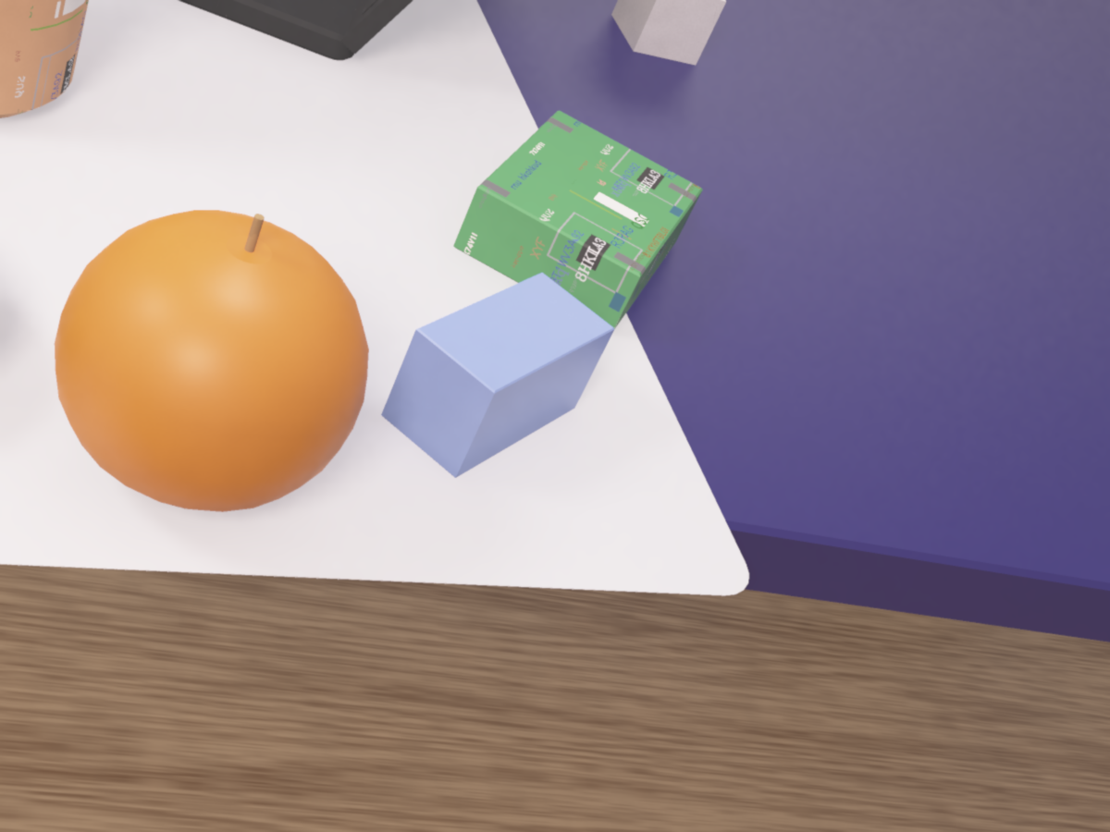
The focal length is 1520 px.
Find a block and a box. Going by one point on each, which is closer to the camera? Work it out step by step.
Block: at (495, 373), depth ≈ 44.6 cm
Box: at (578, 215), depth ≈ 55.0 cm
Comparison: 44.6 < 55.0
Closer: block
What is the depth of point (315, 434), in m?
0.38
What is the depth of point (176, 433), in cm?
36.6
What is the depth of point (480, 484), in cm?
46.2
